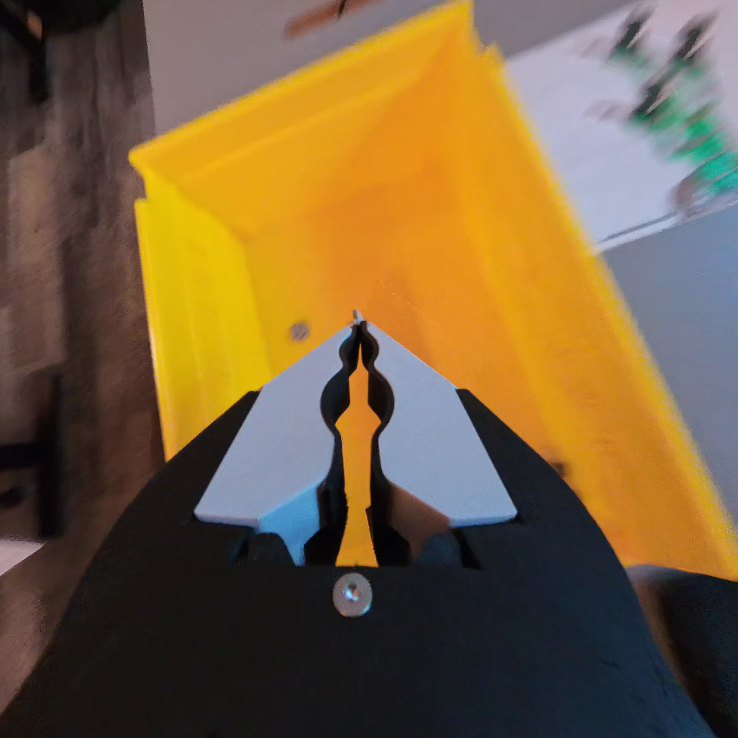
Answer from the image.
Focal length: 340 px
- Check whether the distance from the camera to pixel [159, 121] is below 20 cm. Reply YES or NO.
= NO
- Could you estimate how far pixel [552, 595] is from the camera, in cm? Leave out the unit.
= 5.5
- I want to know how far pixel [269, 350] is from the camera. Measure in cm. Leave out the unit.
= 27.5
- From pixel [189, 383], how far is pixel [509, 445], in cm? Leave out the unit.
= 17.3
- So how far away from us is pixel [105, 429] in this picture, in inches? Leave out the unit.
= 45.1
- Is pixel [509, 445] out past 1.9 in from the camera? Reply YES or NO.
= YES
